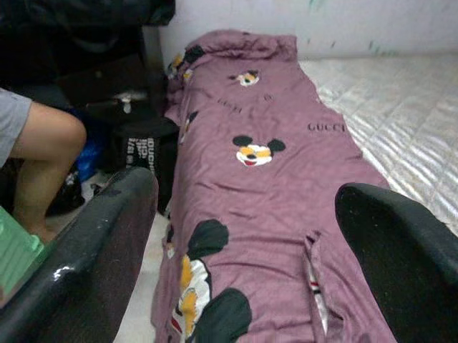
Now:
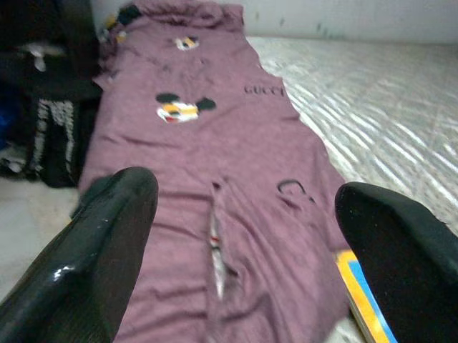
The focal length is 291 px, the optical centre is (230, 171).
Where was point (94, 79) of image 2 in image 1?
[167, 114]
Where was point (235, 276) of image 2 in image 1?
[340, 318]
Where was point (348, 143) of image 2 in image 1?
[411, 180]
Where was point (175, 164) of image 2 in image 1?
[263, 209]
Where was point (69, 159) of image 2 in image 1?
hidden
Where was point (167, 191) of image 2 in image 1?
[262, 236]
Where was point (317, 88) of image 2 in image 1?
[375, 119]
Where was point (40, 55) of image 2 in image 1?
[128, 100]
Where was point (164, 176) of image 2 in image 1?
[257, 221]
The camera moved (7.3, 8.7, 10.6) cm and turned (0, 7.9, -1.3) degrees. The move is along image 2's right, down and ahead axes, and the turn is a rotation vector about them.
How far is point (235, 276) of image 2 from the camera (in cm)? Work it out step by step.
Same point in image 1: (340, 318)
Lens distortion: small
Corrected for the turn = (340, 318) rotated by (0, -7.9, 1.3) degrees = (293, 314)
Parallax in x = 293 - 235 = 58 px
Pixels from centre = 293 - 230 = 63 px
Depth = (focal length * move right - pixels from centre * move ahead) / parallax = (291 * 7.3 - 63 * 10.6) / 58 = (2124.3 - 667.8) / 58 = 1456.5 / 58 = 25.1 cm
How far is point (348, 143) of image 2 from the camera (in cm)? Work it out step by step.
Same point in image 1: (411, 180)
Lens distortion: small
Corrected for the turn = (411, 180) rotated by (0, -7.9, 1.3) degrees = (359, 183)
Parallax in y = 183 - 143 = 40 px
Pixels from centre = 183 - 171 = 12 px
Depth = (focal length * move down - pixels from centre * move ahead) / parallax = (291 * 8.7 - 12 * 10.6) / 40 = (2531.7 - 127.2) / 40 = 2404.5 / 40 = 60.1 cm
